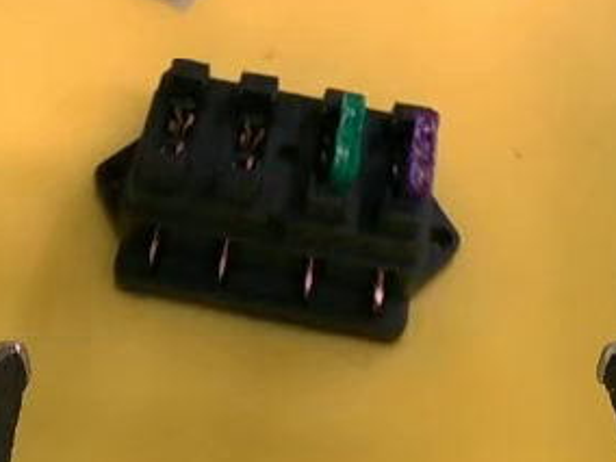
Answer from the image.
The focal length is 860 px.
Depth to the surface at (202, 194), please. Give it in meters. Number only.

0.17

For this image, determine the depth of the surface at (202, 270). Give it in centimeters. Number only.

18

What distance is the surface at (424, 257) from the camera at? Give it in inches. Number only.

7

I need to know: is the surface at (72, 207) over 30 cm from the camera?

Nope

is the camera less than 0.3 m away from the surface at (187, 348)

Yep

